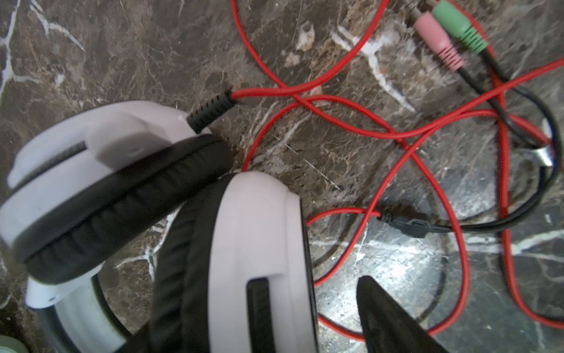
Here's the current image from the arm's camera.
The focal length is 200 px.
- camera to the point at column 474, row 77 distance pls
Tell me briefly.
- 11.5 cm or so.
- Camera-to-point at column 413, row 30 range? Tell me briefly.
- 11.8 cm.
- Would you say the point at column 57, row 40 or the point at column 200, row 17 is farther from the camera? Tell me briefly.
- Farther: the point at column 57, row 40
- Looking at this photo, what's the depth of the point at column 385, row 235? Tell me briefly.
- 13.6 cm, roughly.
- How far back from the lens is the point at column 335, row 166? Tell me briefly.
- Around 13.8 cm.
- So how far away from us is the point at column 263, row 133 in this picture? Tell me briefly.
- Estimated at 14.5 cm.
